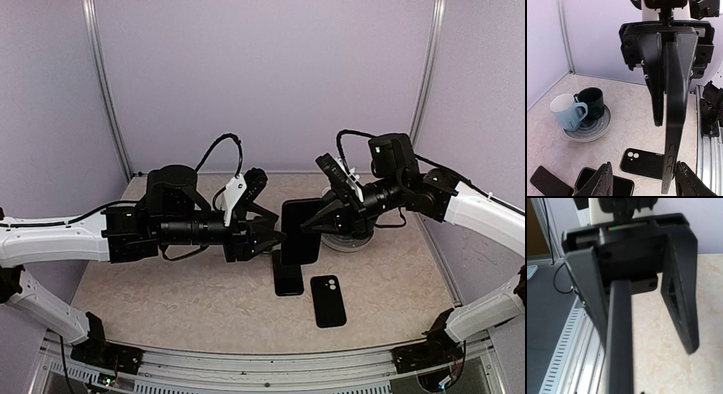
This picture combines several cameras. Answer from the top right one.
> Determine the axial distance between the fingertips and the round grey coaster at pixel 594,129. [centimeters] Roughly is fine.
31
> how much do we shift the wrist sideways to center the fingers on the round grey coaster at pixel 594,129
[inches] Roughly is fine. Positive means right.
-6
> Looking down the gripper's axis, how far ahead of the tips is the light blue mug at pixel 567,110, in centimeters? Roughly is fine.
26
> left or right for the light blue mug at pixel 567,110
left
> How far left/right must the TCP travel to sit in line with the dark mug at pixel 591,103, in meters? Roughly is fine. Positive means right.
-0.16
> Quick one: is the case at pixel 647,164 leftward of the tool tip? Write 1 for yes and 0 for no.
0
